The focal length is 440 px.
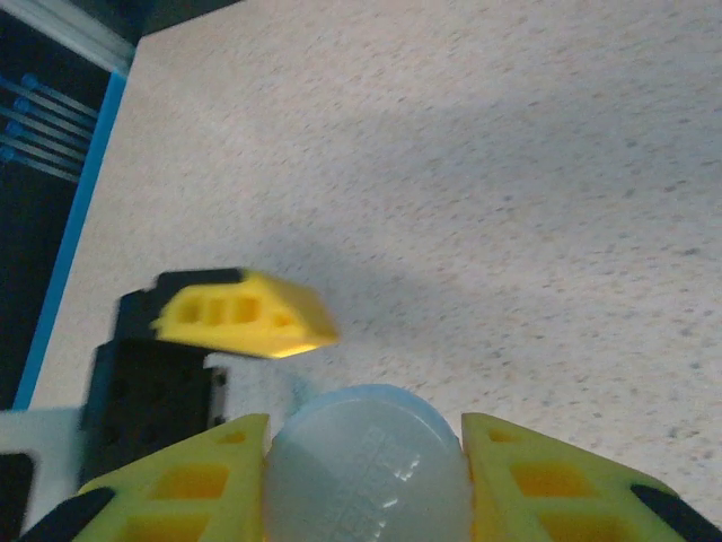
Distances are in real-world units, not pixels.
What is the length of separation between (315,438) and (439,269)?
24.8cm

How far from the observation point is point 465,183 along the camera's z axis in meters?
0.321

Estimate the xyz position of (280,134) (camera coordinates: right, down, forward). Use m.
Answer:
(-0.083, -0.142, 0.444)

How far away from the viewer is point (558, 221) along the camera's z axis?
28.0 centimetres

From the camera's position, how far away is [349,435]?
3.10 inches

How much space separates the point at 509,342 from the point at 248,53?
1.430ft

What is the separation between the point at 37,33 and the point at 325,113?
525 millimetres

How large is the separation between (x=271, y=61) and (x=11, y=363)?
1.902ft

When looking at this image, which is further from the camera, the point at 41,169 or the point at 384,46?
the point at 41,169

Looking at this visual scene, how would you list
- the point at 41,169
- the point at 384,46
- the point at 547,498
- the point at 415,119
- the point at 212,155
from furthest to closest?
the point at 41,169, the point at 212,155, the point at 384,46, the point at 415,119, the point at 547,498

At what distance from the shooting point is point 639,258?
0.251 m

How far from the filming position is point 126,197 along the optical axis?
585 mm

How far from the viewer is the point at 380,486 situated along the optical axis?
75 mm

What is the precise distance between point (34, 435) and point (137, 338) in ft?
0.140

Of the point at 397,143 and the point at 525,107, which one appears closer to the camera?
the point at 525,107

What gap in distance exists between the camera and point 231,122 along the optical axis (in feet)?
1.619

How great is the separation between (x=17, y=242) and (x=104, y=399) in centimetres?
63.7

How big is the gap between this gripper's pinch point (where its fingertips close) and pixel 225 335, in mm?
79

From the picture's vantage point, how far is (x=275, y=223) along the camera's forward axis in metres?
0.419

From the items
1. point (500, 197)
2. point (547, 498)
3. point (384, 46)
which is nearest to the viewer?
point (547, 498)

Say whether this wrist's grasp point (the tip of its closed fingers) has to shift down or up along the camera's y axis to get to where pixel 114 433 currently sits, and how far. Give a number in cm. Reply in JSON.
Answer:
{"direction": "down", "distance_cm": 2.3}

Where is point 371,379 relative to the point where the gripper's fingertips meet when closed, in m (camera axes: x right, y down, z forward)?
(0.005, 0.043, 0.234)

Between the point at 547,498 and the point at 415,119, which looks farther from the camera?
the point at 415,119

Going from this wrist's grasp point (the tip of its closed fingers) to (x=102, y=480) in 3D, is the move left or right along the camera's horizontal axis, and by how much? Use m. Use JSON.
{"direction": "left", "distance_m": 0.040}

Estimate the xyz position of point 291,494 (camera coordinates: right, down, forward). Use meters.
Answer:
(-0.010, 0.030, 0.061)

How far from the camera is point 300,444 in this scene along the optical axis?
79mm

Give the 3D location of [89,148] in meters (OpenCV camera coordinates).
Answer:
(-0.433, -0.201, 0.693)
